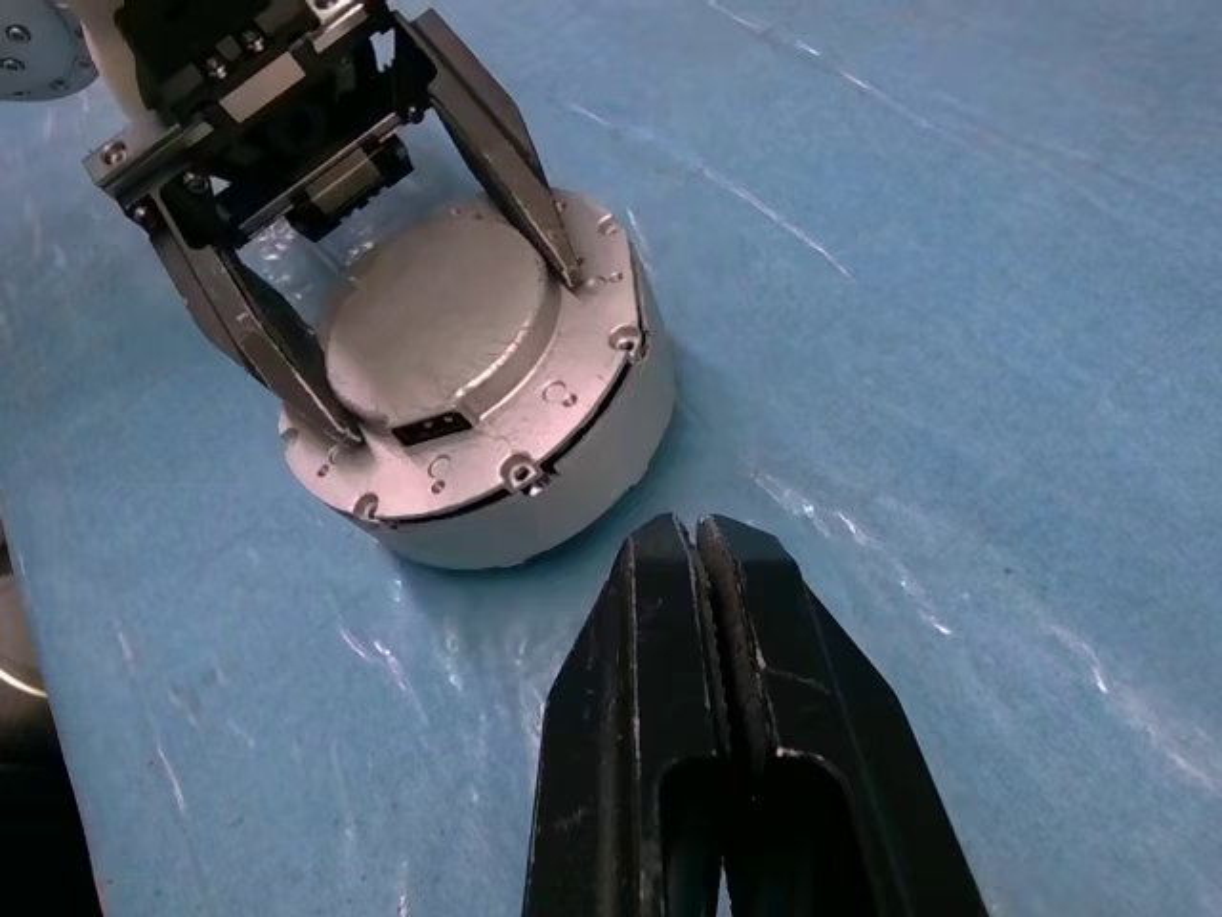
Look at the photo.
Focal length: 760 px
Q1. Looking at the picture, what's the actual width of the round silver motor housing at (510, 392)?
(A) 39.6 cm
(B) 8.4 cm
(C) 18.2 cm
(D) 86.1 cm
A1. B

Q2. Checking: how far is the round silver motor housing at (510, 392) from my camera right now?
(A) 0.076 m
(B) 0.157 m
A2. B

